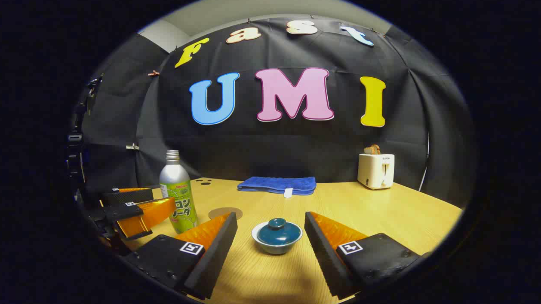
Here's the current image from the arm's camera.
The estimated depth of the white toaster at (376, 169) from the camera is 458 mm.
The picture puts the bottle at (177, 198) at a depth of 189 mm.
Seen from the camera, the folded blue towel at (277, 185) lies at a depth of 643 mm.
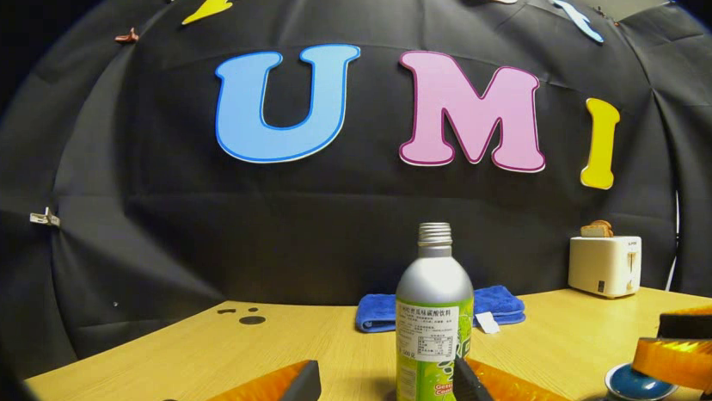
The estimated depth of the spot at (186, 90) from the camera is 549 mm.
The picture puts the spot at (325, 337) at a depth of 409 mm.
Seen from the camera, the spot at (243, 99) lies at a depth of 546 mm.
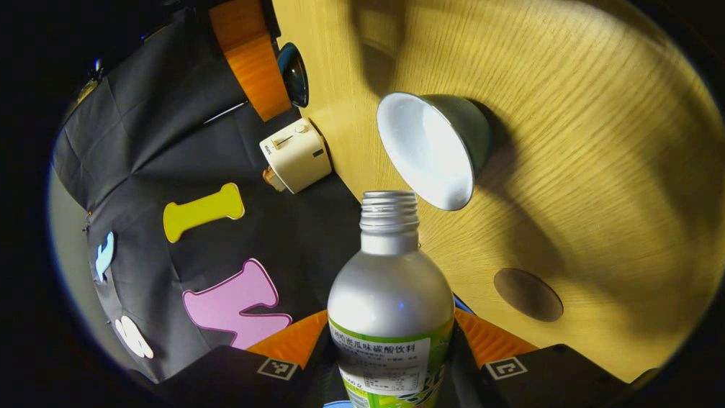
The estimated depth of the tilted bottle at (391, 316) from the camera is 84 mm.
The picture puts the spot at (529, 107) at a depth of 92 mm.
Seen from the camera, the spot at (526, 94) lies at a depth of 88 mm.
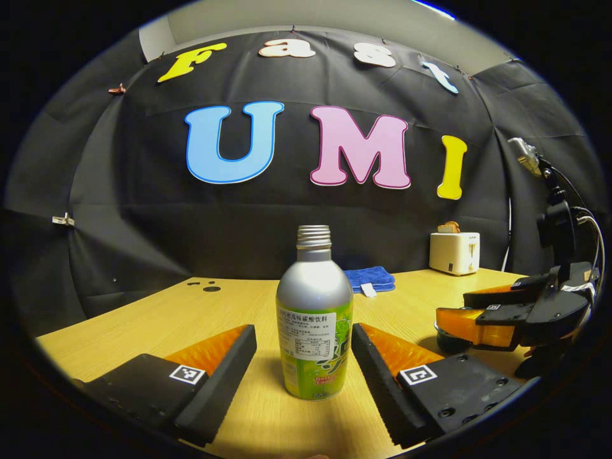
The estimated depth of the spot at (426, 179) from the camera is 648 mm.
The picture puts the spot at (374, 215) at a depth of 648 mm.
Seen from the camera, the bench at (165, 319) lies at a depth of 308 mm.
